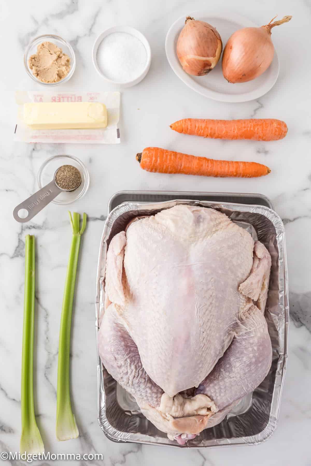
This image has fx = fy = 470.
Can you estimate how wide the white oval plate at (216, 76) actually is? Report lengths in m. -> Measured across, the white oval plate at (216, 76) comes to 0.133 meters.
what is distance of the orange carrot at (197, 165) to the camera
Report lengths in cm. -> The distance between the lens and the orange carrot at (197, 165) is 68.7 centimeters.
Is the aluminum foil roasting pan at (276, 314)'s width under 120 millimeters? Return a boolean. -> False
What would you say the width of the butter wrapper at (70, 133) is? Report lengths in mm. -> The butter wrapper at (70, 133) measures 75 millimeters across.
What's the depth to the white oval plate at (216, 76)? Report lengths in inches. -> Measured from the camera, the white oval plate at (216, 76) is 27.7 inches away.
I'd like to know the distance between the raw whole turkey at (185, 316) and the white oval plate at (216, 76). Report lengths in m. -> A straight line from the raw whole turkey at (185, 316) to the white oval plate at (216, 76) would be 0.374 meters long.
